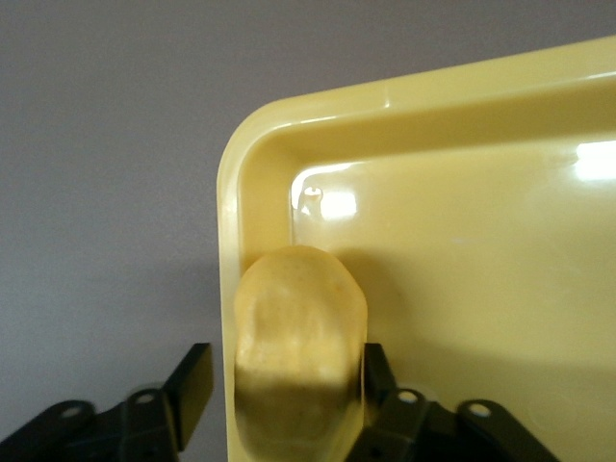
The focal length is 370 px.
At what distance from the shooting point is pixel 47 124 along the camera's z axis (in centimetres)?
29.3

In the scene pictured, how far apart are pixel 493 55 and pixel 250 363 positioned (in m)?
0.158

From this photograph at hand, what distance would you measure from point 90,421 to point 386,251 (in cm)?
12.9

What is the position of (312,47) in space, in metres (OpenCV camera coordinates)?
(0.001, -0.096, 0.191)

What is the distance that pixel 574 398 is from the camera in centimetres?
14.6

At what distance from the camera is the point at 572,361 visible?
0.146 m

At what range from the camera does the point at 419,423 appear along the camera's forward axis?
99 millimetres

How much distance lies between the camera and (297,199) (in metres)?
0.198

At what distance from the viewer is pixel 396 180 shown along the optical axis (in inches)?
6.84

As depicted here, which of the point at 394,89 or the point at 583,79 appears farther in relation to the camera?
the point at 394,89

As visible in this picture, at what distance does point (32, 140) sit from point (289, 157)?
250 mm

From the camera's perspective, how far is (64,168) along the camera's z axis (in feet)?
0.931

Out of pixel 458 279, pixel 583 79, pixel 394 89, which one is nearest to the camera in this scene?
pixel 583 79

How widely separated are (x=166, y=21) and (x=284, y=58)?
0.311 ft

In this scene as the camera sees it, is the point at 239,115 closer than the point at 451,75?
No

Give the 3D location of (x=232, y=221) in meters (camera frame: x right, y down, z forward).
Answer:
(-0.038, -0.006, 0.181)

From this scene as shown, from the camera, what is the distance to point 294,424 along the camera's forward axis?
13.0 cm

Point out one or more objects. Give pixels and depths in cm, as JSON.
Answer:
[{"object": "potato", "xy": [300, 361], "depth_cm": 13.4}]
